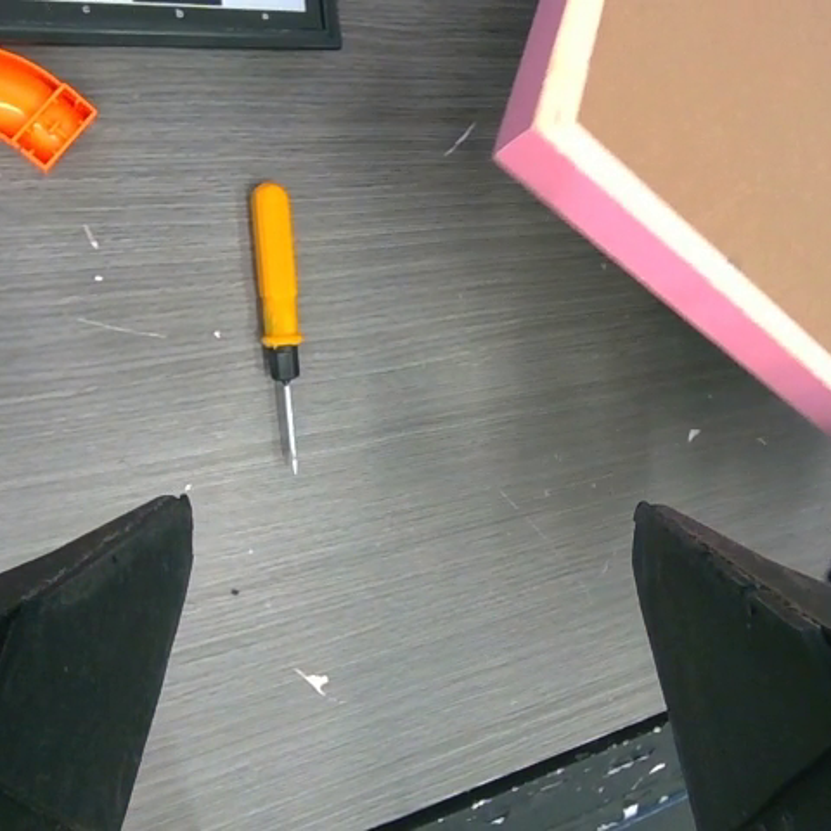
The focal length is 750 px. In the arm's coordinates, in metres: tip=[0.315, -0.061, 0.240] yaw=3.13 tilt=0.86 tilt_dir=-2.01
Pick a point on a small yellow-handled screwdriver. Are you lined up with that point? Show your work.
Small yellow-handled screwdriver: pixel (277, 272)
Going straight down, the gripper lands at: (209, 410)
Error right in the image: about 0.029 m
Error up in the image: about 0.063 m
Image right, in the arm's axes = (cos(yaw), sin(yaw)) = (cos(3.13), sin(3.13)) = (-1.000, 0.012)
Image up, in the arm's axes = (-sin(yaw), cos(yaw)) = (-0.012, -1.000)
Move = error right * image right + error up * image up = 0.029 * (-1.000, 0.012) + 0.063 * (-0.012, -1.000) = (-0.030, -0.063) m
Target = tip + move = (0.315, -0.061) + (-0.030, -0.063) = (0.285, -0.124) m
Distance to move = sqrt((-0.030)^2 + (-0.063)^2) = 0.070 m
Lined up (within 0.02 m)? 0.070 >= 0.02, so no
